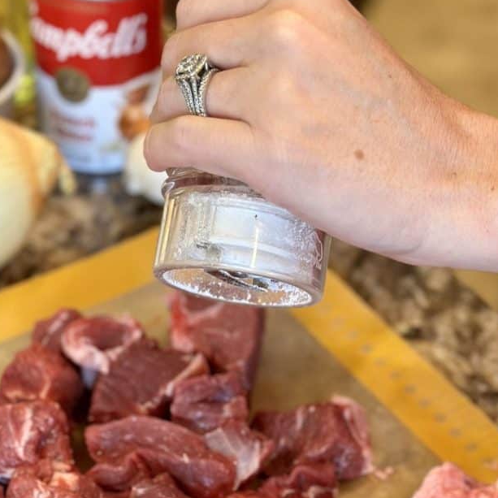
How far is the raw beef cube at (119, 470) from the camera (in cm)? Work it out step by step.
Edges: (95, 483), (148, 466)
True size ≈ 1.9 cm
Apparent size = √((148 - 95)² + (483 - 466)²) = 56 px
Focal length ≈ 1130 px
Depth = focal length · true size / apparent size = 1130 · 1.9 / 56 = 38.3 cm
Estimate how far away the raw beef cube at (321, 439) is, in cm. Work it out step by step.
Edges: (256, 426), (366, 426)
True size ≈ 4.0 cm
Apparent size = 366 - 256 = 110 px
Depth = focal length · true size / apparent size = 1130 · 4.0 / 110 = 41.1 cm
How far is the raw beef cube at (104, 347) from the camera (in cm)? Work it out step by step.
Edges: (83, 381), (139, 325)
True size ≈ 3.0 cm
Apparent size = √((139 - 83)² + (381 - 325)²) = 79 px
Depth = focal length · true size / apparent size = 1130 · 3.0 / 79 = 42.9 cm
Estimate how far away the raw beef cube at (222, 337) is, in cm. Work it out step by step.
Edges: (170, 334), (260, 352)
True size ≈ 3.6 cm
Apparent size = √((260 - 170)² + (352 - 334)²) = 92 px
Depth = focal length · true size / apparent size = 1130 · 3.6 / 92 = 44.2 cm
